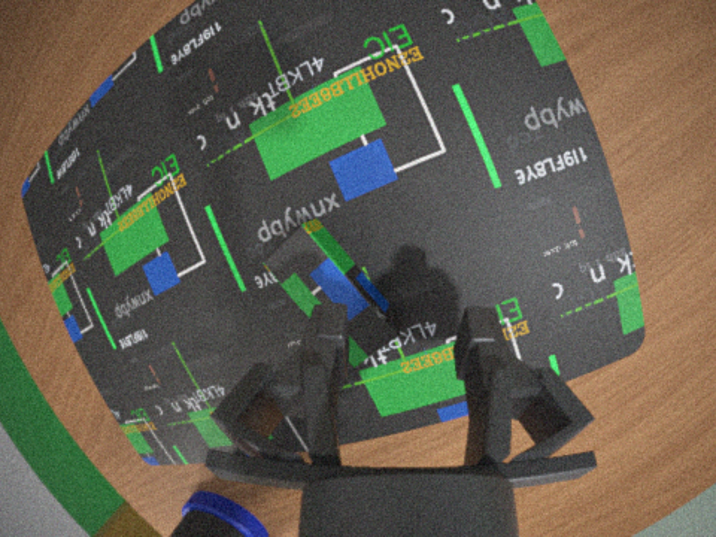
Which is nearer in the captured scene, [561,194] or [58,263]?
[561,194]

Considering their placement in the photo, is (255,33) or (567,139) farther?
(255,33)

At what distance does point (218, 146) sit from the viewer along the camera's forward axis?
0.649ft

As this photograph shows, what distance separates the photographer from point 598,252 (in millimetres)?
165

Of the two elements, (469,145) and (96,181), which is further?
(96,181)

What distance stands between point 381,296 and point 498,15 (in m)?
0.16

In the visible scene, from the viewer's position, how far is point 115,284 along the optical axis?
244 millimetres

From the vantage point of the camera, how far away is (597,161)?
154 mm

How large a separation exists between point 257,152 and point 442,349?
0.494ft

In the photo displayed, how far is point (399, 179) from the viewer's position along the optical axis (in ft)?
0.59

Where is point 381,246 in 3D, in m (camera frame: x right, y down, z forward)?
(0.012, -0.011, 0.191)

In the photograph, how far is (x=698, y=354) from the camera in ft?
0.53

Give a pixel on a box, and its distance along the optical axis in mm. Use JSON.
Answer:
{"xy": [334, 279], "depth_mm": 177}

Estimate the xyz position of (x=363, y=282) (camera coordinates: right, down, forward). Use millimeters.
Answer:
(3, 7, 187)

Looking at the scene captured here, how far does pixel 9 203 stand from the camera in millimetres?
269

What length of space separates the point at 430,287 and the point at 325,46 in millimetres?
141

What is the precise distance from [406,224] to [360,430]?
136mm

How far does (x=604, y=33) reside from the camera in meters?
0.14
